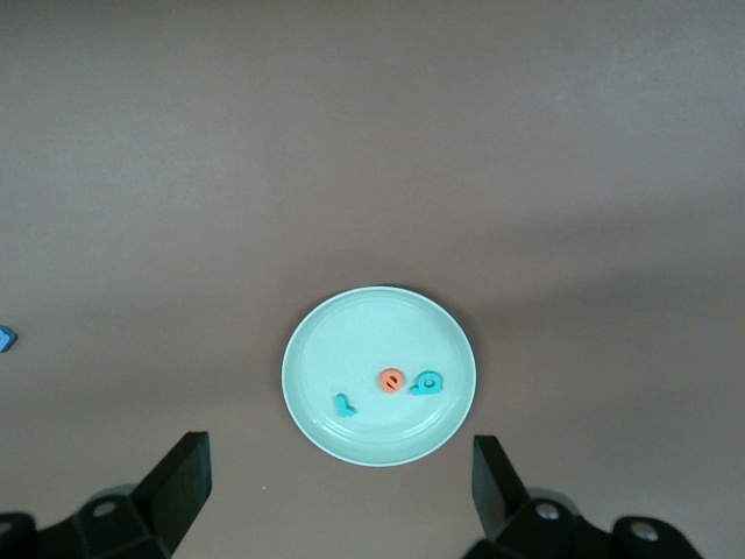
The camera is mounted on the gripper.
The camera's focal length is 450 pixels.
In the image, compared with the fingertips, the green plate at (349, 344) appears higher.
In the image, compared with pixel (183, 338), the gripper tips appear lower.
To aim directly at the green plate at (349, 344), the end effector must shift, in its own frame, down.
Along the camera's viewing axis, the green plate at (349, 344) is 47.1 cm out.
